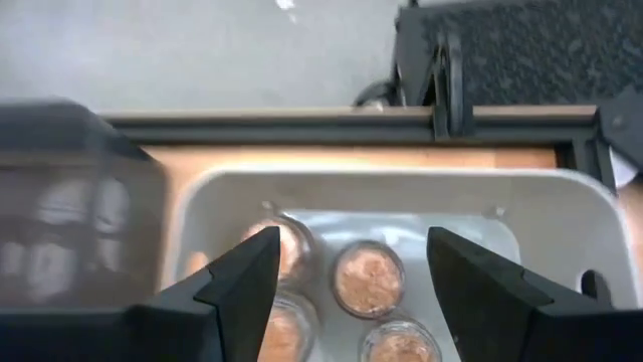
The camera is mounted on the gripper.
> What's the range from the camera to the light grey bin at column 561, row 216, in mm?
158mm.
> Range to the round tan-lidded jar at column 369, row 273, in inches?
6.2in.
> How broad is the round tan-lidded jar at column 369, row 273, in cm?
3.4cm.
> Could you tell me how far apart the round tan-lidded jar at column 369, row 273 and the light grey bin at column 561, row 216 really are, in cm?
9.9cm.
